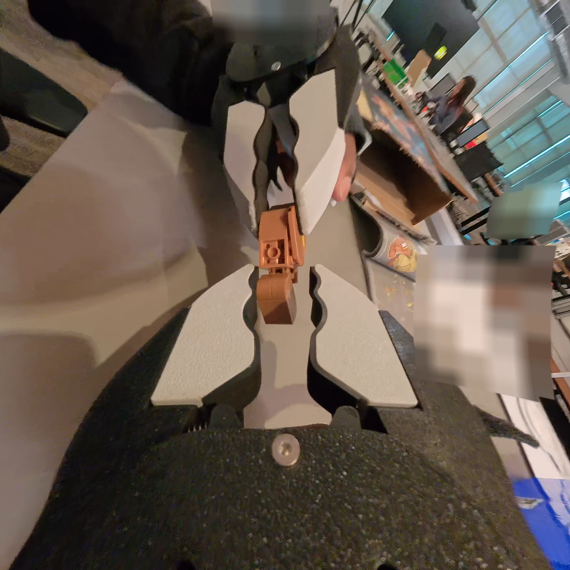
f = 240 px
which nearer the cardboard box at <401, 185> or the printed mat at <397, 253>:
The printed mat.
the build at <274, 246> or the surface at <553, 27> farther away:
The surface at <553, 27>.
estimated depth of the surface at <255, 175>:
5 in.
